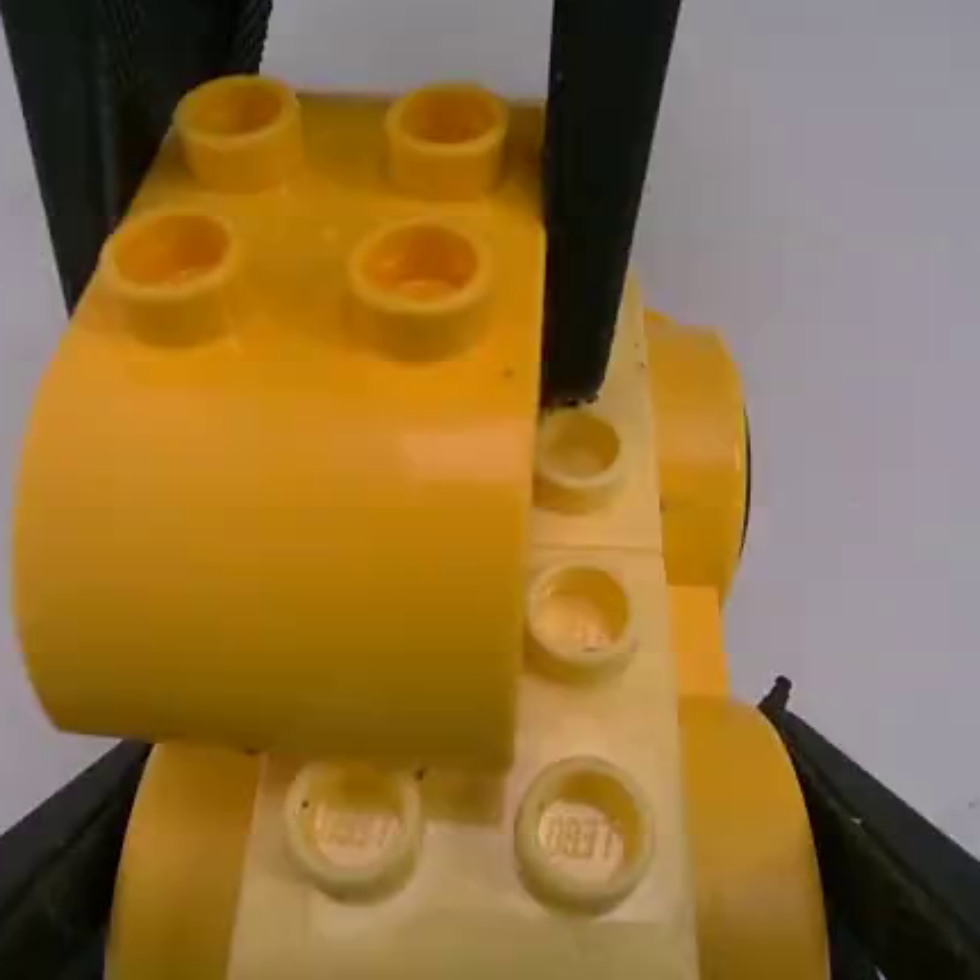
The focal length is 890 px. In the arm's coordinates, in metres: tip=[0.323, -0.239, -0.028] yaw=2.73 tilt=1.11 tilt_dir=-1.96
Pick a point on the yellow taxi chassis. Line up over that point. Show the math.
Yellow taxi chassis: at (464, 922)
Where the gripper would land: (465, 765)
Offset right in the picture ≈ 0.002 m
Offset up in the picture ≈ -0.020 m
Picture right, in the arm's axes = (cos(yaw), sin(yaw)) = (cos(2.73), sin(2.73)) = (-0.916, 0.400)
Picture up, in the arm's axes = (-sin(yaw), cos(yaw)) = (-0.400, -0.916)
Move = offset right × picture right + offset up × picture up = 0.002 × (-0.916, 0.400) + (-0.020) × (-0.400, -0.916) = (0.006, 0.019) m
Goal = tip + move = (0.323, -0.239) + (0.006, 0.019) = (0.329, -0.220) m
Length of the move = √(0.006² + 0.019²) = 0.01992 m
Lined up to begin with (within 0.02 m)? 0.01992 < 0.02, so yes
